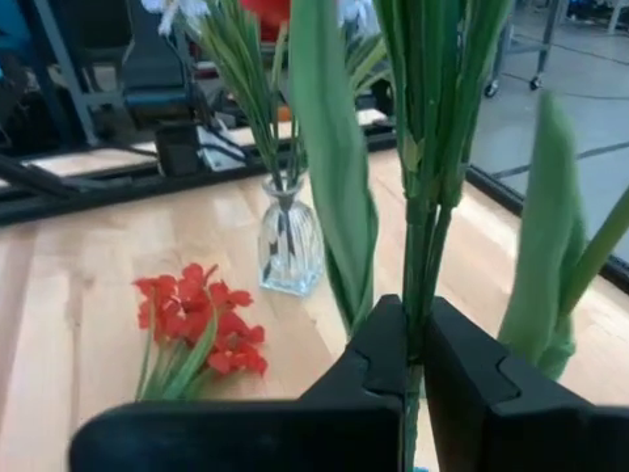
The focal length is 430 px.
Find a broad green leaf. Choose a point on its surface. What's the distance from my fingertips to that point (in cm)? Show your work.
Where the fingertips would meet: at (420, 311), depth ≈ 10.9 cm
Broad green leaf: at (321, 91), depth ≈ 9.4 cm
Ahead = object depth − fingertip depth = 9.4 − 10.9 = -1.5 cm
Right of the fingertips ≈ -2.3 cm
Down from the fingertips ≈ -5.1 cm
Straight-line distance = √(ahead² + right² + down²) = √((-1.5)² + (-2.3)² + (-5.1)²) = 5.8 cm
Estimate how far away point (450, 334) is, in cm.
8.1
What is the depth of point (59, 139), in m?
2.365
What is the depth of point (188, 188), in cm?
58.0
